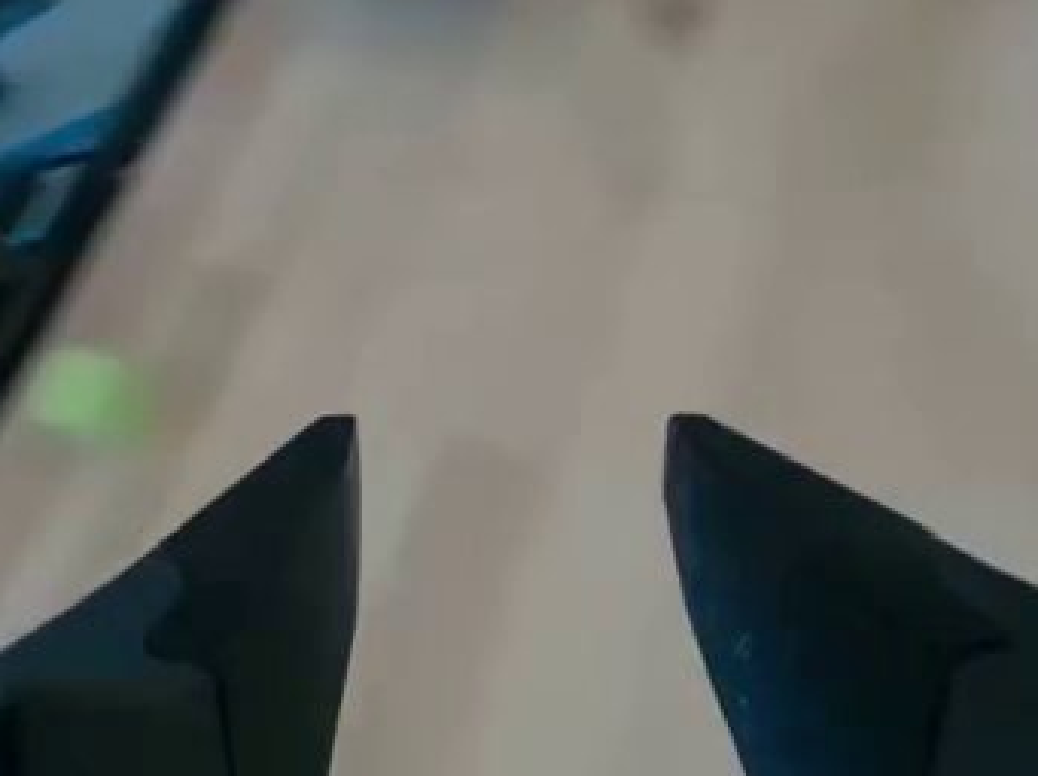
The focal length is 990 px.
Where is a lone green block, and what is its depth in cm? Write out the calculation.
Pixel: (86, 391)
Edge pixels: (36, 380), (144, 412)
Size in pixels = √((144 − 36)² + (412 − 380)²) = 113 px
Actual size ≈ 4.3 cm
Depth = focal length × actual size ÷ size in pixels = 990 × 4.3 ÷ 113 = 37.7 cm
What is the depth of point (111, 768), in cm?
4.0
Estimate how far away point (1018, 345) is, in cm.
33.8
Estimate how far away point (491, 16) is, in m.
0.460
